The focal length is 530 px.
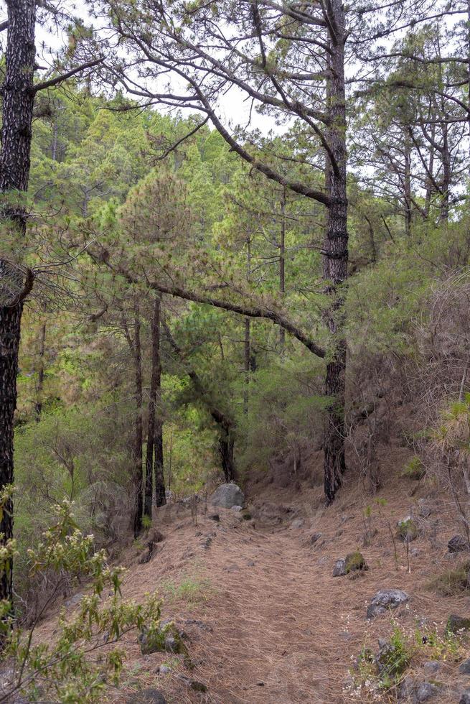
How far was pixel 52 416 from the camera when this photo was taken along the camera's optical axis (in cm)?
1140

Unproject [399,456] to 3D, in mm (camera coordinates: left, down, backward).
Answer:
(-2844, 1807, -9094)

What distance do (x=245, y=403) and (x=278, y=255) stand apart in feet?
12.5

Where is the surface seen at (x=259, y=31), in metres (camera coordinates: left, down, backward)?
(-0.35, -4.61, -7.56)

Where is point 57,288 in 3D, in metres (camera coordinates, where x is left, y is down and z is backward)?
(1.78, -0.64, -5.27)

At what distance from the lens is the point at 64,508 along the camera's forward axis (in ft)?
8.50

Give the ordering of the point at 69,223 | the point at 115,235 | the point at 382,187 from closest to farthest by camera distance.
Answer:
the point at 69,223
the point at 115,235
the point at 382,187

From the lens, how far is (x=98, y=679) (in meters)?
2.69

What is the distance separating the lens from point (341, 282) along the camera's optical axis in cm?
937

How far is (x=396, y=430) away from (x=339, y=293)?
2.66m

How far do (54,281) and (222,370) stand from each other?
8.01m

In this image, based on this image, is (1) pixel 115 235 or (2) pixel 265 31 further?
(2) pixel 265 31

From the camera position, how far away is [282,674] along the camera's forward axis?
13.5 feet

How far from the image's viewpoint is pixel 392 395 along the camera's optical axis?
28.5 ft

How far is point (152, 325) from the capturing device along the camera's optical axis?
10.0 m

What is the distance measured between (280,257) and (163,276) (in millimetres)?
7172

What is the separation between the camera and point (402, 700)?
134 inches

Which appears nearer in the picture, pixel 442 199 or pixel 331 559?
pixel 331 559

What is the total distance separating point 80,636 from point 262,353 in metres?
12.5

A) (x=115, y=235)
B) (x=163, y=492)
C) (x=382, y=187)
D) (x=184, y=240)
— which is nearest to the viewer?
(x=115, y=235)

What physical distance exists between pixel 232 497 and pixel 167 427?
103 inches

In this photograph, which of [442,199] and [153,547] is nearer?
[153,547]

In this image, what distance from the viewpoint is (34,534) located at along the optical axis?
26.2ft
